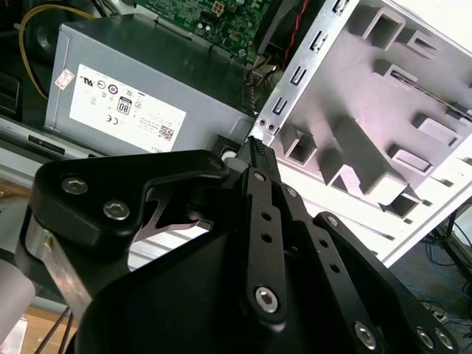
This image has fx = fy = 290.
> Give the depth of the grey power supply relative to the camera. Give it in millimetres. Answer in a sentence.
The grey power supply is at a depth of 201 mm.
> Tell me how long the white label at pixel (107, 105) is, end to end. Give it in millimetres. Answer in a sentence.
The maximum extent of the white label at pixel (107, 105) is roughly 77 mm.
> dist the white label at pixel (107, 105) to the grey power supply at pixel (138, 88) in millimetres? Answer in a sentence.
The direct distance between the white label at pixel (107, 105) and the grey power supply at pixel (138, 88) works out to 27 mm.
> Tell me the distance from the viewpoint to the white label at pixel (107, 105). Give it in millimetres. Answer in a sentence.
The distance between the camera and the white label at pixel (107, 105) comes out to 208 mm.
